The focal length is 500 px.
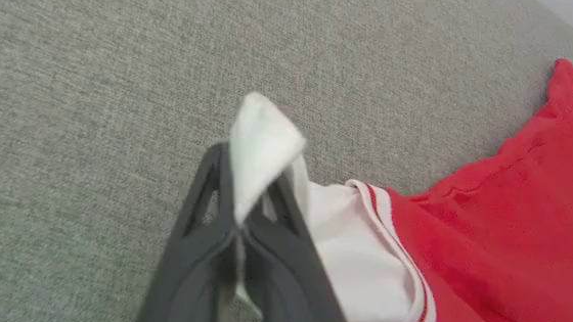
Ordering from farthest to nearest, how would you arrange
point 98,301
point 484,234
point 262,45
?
point 484,234 → point 262,45 → point 98,301

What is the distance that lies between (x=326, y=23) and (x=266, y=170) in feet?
0.538

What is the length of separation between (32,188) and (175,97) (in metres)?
0.055

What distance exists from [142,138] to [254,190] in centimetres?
9.1

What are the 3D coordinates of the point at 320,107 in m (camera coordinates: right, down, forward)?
(0.014, -0.022, 0.211)

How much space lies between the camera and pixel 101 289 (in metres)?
0.146

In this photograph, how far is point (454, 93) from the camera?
0.275 m

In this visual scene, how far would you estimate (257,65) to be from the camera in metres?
0.198

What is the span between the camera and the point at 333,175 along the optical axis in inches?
7.98

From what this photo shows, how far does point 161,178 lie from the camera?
16.3 centimetres

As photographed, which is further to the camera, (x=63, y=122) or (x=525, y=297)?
(x=525, y=297)

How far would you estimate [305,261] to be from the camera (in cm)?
7.5

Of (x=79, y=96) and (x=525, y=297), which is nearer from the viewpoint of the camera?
(x=79, y=96)

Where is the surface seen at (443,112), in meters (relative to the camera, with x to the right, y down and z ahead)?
(0.080, -0.025, 0.261)

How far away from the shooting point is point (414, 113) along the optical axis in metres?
0.246

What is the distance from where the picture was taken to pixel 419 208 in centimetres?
20.7

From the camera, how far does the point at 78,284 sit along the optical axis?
0.143 meters

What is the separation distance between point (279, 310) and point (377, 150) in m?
0.159

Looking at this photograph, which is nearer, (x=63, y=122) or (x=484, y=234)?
(x=63, y=122)

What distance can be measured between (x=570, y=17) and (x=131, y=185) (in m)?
0.705

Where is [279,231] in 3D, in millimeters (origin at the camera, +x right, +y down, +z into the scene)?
(-1, 11, 79)

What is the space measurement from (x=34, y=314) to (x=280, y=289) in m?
0.095

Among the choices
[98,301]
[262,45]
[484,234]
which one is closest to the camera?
[98,301]
